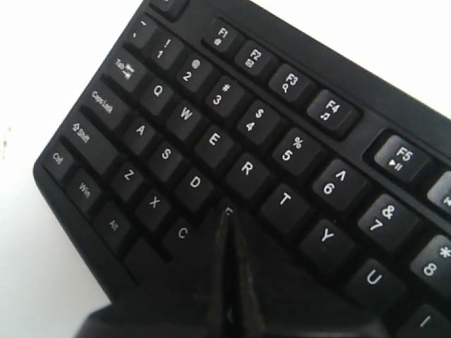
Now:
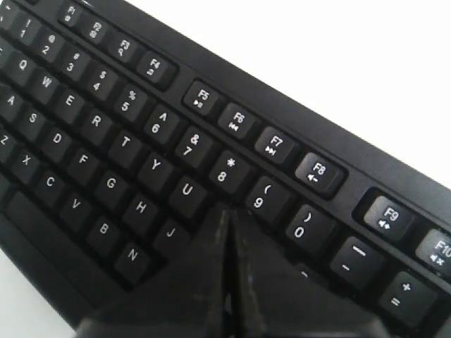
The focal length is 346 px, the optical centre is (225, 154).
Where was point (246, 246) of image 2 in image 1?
on the gripper
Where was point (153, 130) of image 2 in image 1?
[326, 190]
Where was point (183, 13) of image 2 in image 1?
[354, 43]
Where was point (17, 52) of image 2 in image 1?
[151, 75]
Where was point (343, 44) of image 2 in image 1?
out of view
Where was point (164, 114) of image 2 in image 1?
[343, 172]
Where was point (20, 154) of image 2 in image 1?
[147, 194]
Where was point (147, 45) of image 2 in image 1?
[320, 82]
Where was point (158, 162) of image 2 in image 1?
[331, 232]
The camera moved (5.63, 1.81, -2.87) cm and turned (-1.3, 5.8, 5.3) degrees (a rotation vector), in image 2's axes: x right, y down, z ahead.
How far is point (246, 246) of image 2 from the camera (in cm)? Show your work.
In image 1: it moves with the camera, so can't triangulate
Depth by eye ≈ 8.8 cm
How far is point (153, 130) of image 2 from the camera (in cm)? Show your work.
In image 1: (326, 190)
Lens distortion: small
Corrected for the turn = (326, 190) rotated by (1.3, -5.8, -5.3) degrees = (291, 174)
Shift in x = 291 - 153 = 138 px
Pixels from centre = 291 - 225 = 66 px
Depth = (focal length × move right - pixels from centre × move ahead) / shift = (346 × 5.63 - 66 × (-2.87)) / 138 = (1947.98 - (-189.42)) / 138 = 2137.4 / 138 = 15.5 cm
